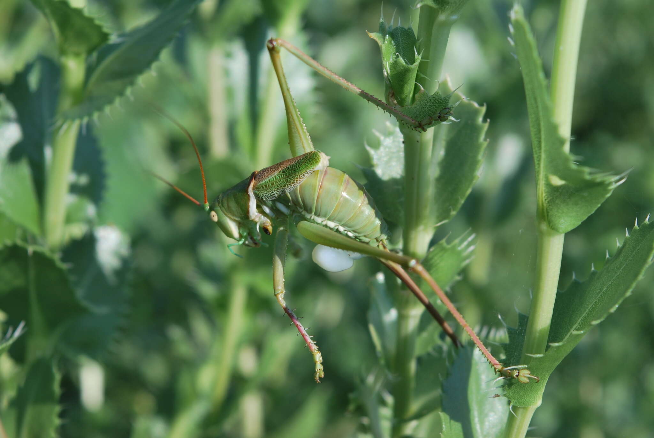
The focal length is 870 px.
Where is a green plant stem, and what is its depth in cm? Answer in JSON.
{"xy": [418, 209], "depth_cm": 15.5}
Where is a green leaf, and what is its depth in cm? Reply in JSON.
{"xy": [548, 147], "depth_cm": 13.0}
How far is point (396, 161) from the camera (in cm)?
16.5
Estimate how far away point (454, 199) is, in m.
0.157
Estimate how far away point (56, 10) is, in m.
0.174
